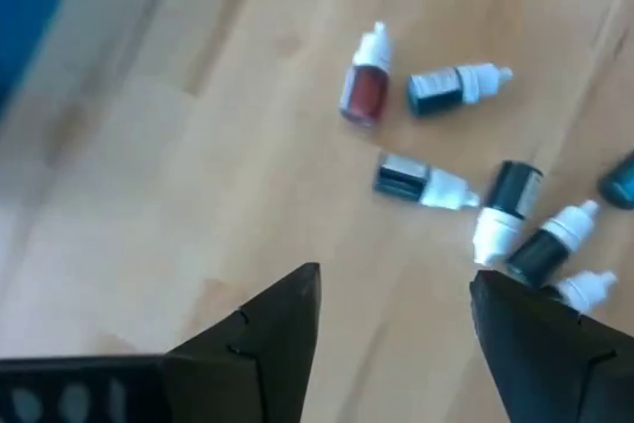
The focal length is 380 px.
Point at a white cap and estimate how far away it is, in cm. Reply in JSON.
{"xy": [571, 225], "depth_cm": 16.9}
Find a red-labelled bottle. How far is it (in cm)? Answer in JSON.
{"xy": [368, 75], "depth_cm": 17.7}
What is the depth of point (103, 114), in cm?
20.1
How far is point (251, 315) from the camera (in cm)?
7.2
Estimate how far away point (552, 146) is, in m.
0.188
